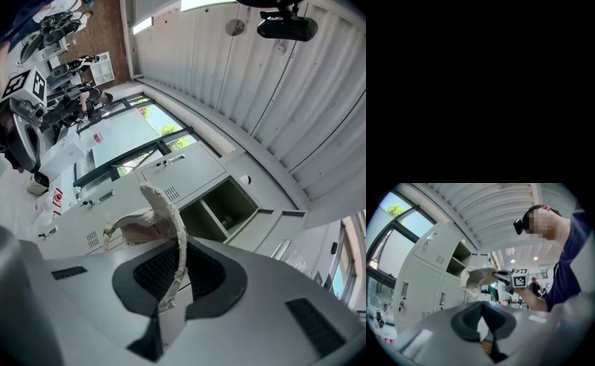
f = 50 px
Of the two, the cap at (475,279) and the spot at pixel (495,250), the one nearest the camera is the cap at (475,279).
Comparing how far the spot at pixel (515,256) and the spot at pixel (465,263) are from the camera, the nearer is the spot at pixel (465,263).
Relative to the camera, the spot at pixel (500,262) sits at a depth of 521 cm.
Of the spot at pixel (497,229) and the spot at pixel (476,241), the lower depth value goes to the spot at pixel (497,229).
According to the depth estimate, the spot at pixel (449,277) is 45 cm from the camera.
